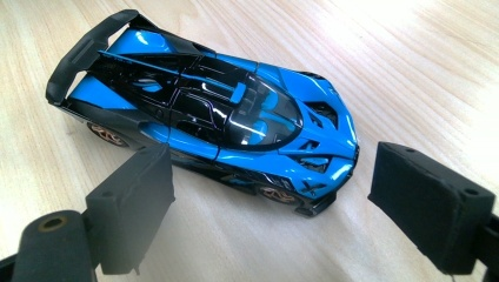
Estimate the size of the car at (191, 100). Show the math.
True span ~ 14.7 cm
Edges: (66, 54), (355, 161)
Span in pixels = sqrt((355 - 66)**2 + (161 - 54)**2) = 308 px
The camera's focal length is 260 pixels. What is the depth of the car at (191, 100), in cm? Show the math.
Depth = focal length * true span / span in pixels = 260 * 14.7 / 308 = 12.4 cm
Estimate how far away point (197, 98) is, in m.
0.112
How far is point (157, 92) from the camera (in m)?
0.115
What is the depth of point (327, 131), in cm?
12.0
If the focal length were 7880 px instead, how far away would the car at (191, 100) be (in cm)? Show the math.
Depth = focal length * true span / span in pixels = 7880 * 14.7 / 308 = 376.1 cm
